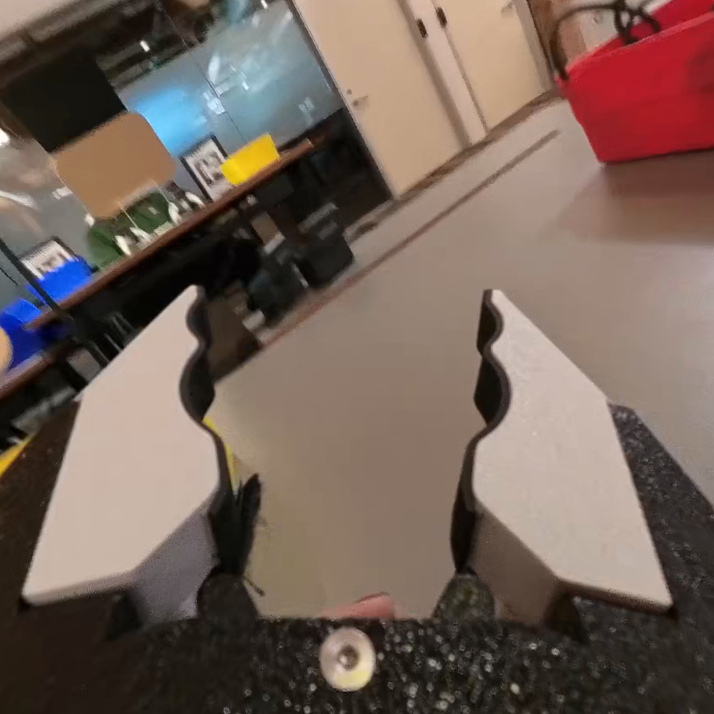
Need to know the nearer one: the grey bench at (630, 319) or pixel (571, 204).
grey bench at (630, 319)

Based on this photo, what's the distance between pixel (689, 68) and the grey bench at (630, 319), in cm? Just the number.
23.9

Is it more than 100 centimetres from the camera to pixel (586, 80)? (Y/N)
N

